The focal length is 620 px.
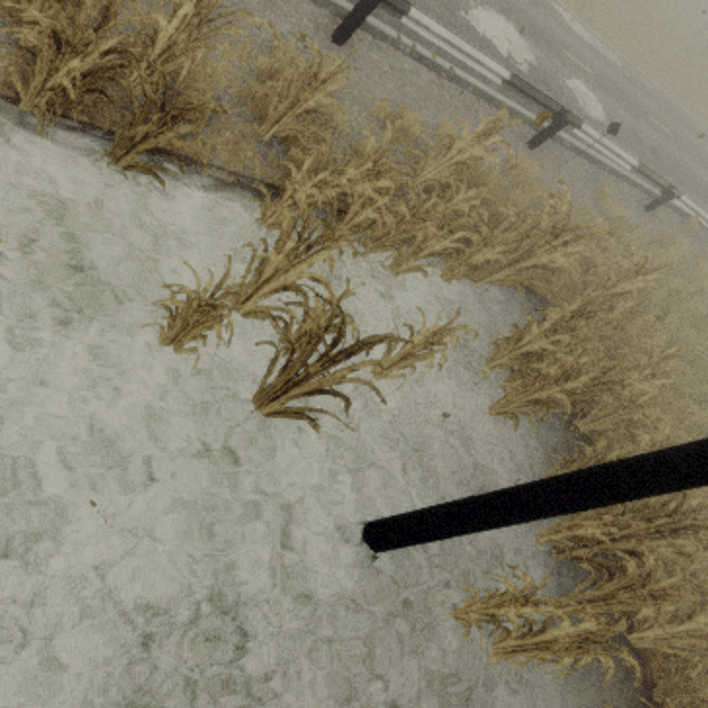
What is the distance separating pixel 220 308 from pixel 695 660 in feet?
21.9

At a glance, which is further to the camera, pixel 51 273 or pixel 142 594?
pixel 51 273

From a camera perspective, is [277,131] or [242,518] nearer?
[242,518]

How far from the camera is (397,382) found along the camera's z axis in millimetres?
7214

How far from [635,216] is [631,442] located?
7.57 meters

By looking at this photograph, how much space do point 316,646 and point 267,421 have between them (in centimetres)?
194

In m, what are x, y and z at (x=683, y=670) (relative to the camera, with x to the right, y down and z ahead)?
(4.04, 3.84, 7.95)

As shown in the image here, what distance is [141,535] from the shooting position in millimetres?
4724

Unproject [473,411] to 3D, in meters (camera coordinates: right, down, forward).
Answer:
(1.49, 0.69, 7.85)

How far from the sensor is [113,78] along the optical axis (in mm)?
4629

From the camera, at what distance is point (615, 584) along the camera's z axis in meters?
6.66

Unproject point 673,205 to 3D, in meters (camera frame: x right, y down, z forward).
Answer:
(8.73, -4.11, 16.92)

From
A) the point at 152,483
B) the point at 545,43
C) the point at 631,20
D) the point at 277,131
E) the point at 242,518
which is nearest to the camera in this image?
the point at 152,483

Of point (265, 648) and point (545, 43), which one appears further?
point (545, 43)

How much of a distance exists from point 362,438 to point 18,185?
3.99 metres

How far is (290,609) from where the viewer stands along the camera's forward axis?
17.2ft

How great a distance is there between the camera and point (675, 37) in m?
32.4

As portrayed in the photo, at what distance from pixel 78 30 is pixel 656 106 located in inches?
837

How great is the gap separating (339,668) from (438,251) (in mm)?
4506

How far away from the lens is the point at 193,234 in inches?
245

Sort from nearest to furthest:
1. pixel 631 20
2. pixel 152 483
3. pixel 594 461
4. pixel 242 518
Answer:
pixel 152 483 < pixel 242 518 < pixel 594 461 < pixel 631 20

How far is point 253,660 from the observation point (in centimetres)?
488

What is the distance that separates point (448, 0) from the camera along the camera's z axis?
12.0 metres
